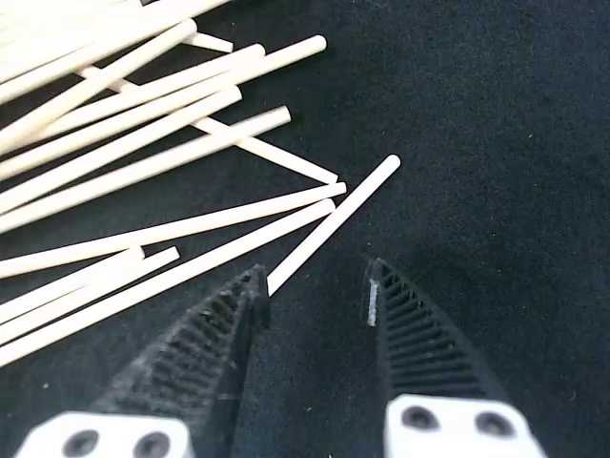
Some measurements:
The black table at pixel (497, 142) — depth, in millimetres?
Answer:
approx. 182 mm
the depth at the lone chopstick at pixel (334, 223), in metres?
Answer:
approx. 0.170 m
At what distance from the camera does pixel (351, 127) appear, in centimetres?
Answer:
approx. 17.7 cm
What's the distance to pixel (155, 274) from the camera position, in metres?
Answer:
approx. 0.161 m
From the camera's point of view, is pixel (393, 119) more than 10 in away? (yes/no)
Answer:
no
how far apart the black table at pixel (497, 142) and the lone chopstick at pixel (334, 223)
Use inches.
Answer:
approx. 3.1 in
